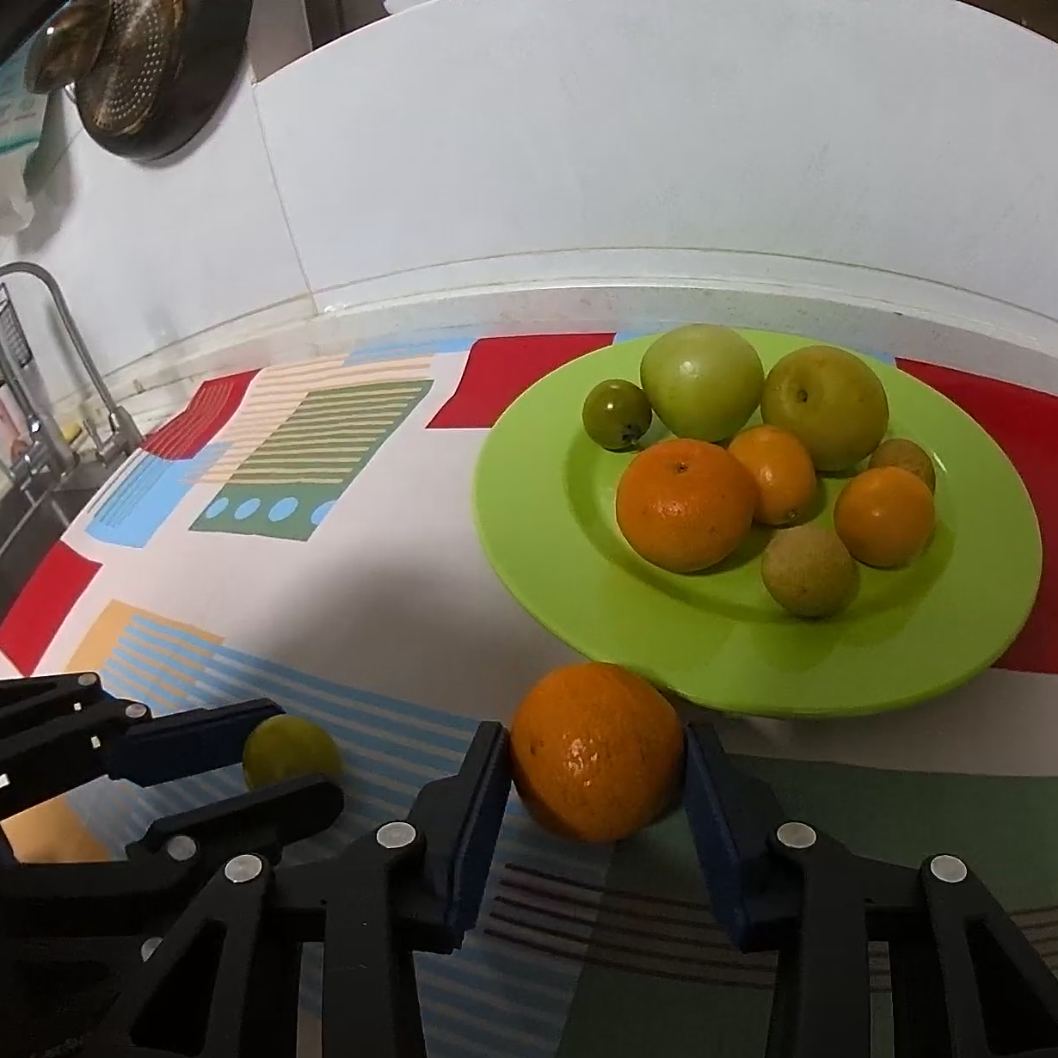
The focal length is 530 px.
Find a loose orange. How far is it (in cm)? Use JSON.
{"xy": [598, 749], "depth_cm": 10.0}
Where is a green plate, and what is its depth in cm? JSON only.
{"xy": [992, 593], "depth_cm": 13.3}
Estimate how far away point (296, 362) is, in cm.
33.6
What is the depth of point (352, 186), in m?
0.238
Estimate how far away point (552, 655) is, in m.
0.158
